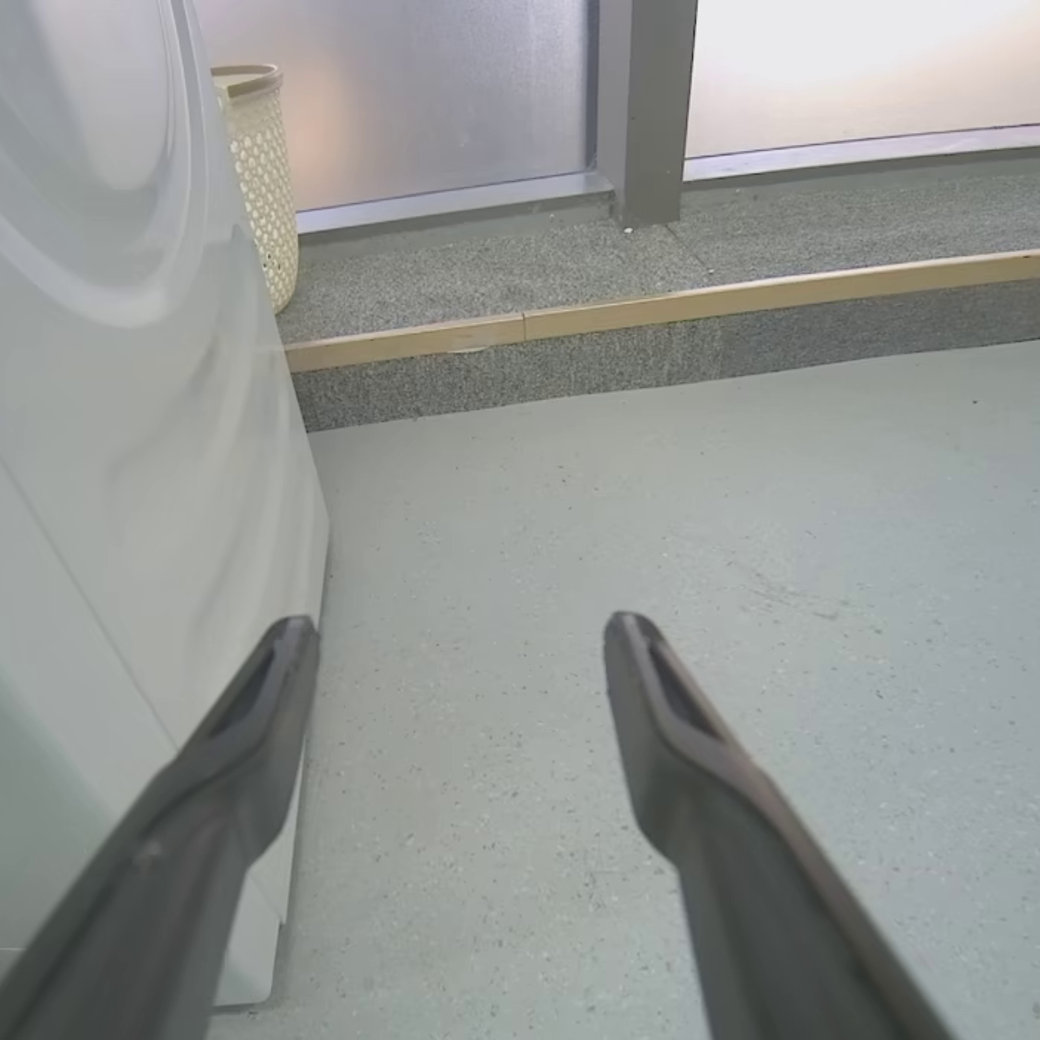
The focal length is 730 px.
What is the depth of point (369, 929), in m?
0.456
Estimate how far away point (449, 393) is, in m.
0.904
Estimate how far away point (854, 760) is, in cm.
50.9
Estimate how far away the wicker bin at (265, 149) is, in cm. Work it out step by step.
Actual size: about 22.9 cm
Endpoints: (244, 65), (296, 274)
Apparent size = sqrt((296 - 244)^2 + (274 - 65)^2) = 215 px
Distance from the camera = focal length * actual size / apparent size = 730 * 22.9 / 215 = 77.8 cm
